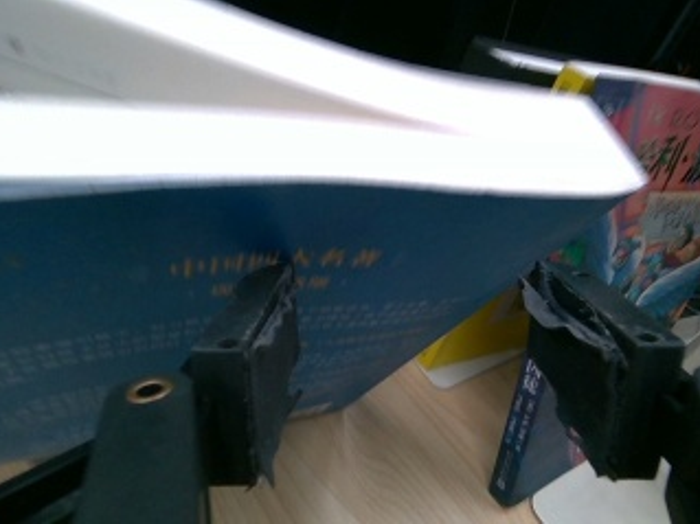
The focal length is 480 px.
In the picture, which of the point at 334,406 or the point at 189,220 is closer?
the point at 189,220

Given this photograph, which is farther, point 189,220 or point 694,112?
point 694,112

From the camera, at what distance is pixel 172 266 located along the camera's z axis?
0.113 meters

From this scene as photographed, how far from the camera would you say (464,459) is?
300 mm

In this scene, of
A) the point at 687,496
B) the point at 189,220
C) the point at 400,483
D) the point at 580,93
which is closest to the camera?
the point at 687,496

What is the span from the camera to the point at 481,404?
13.25 inches

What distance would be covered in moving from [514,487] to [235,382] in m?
0.257

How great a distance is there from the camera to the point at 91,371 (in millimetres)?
151

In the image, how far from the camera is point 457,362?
0.358 metres

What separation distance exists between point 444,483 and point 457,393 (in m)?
0.070

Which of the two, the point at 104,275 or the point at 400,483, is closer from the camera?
the point at 104,275

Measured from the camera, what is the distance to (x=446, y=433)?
12.28 inches

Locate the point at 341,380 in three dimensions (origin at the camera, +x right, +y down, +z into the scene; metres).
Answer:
(-0.004, 0.058, 0.235)

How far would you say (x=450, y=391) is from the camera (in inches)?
13.34

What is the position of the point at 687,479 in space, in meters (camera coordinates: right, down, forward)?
(0.046, 0.030, 0.062)

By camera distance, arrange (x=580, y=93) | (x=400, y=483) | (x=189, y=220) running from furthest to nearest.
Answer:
(x=400, y=483) → (x=580, y=93) → (x=189, y=220)

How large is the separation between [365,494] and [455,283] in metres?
0.166

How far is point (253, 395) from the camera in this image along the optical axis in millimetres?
70

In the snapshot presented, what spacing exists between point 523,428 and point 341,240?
0.193 metres

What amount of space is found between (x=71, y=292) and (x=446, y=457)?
0.252 meters

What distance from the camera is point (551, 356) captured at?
0.088m

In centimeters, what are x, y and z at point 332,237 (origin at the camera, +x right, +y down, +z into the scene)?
(-0.4, -0.6, 12.0)
